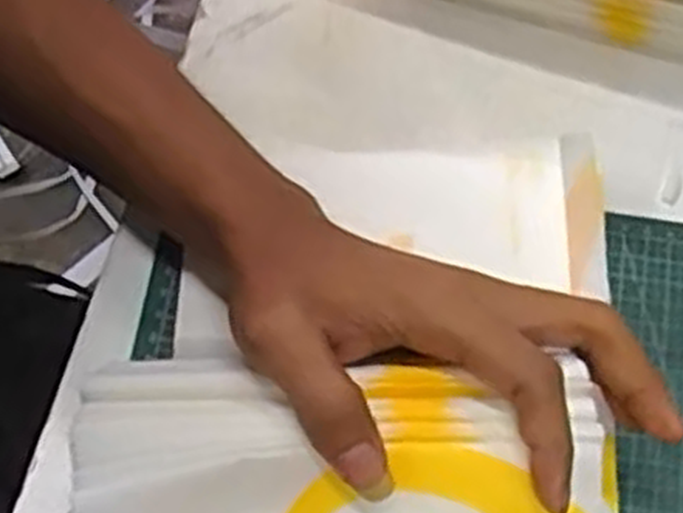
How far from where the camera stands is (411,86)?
1.499ft

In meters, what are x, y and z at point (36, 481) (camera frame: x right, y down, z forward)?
(-0.121, 0.090, 0.386)

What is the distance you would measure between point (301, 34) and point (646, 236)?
7.31 inches

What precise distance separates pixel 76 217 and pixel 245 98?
2.500 feet

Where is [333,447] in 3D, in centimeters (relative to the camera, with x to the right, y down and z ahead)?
(-0.2, 6.0, 30.6)

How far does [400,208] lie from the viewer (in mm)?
440

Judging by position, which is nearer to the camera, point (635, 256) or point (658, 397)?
point (658, 397)

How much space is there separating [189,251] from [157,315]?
0.030 meters

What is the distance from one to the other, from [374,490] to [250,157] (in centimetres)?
15.6

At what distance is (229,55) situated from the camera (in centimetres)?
47.3

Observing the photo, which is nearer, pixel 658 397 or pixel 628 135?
pixel 658 397

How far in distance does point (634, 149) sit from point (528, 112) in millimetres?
50

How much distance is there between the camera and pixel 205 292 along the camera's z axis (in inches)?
16.09

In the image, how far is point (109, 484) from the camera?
0.297 m

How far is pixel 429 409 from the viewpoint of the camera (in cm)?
32.6

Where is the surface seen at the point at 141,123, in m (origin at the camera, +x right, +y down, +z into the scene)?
(-0.078, -0.051, 0.392)

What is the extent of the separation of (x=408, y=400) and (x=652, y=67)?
0.230 m

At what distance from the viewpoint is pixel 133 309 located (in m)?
0.420

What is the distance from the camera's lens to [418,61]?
1.519 feet

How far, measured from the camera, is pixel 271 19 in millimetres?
478
